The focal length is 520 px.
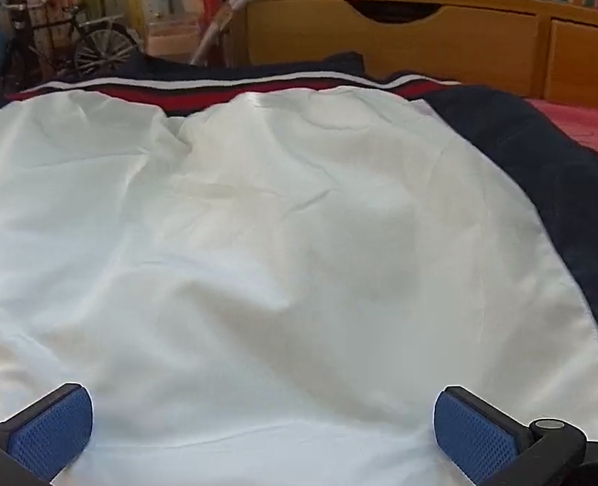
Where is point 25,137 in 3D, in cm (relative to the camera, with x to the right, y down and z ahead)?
(-15.0, -6.0, 26.3)

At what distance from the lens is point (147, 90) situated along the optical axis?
33.0 centimetres

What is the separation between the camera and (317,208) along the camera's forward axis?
0.196 metres

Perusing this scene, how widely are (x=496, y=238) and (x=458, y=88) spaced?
5.25 inches

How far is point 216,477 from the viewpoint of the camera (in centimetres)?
13.0

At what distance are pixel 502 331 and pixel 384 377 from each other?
44 mm

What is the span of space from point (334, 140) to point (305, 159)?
0.018 metres

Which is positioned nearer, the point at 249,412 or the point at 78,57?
the point at 249,412

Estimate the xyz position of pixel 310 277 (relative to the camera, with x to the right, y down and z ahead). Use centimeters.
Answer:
(0.4, 1.1, 17.6)

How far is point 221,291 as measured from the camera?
0.171 metres

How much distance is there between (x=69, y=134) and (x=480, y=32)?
0.305m

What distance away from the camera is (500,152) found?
0.781 feet

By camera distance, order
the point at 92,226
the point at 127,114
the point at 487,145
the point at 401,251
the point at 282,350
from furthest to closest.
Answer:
the point at 127,114
the point at 487,145
the point at 92,226
the point at 401,251
the point at 282,350

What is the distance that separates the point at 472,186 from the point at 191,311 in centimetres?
12.3

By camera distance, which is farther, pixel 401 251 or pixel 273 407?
pixel 401 251

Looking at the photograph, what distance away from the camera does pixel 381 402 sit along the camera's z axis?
0.496 feet

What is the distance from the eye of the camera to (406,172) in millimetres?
218

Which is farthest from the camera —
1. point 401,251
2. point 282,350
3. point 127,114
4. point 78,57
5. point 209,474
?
point 78,57

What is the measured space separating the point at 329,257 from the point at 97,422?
9.4cm

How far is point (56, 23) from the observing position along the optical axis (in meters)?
0.423

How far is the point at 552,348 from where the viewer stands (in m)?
0.159

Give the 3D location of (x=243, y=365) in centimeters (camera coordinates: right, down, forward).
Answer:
(-1.7, 3.7, 15.9)

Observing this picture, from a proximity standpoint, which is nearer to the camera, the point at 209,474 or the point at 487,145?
the point at 209,474
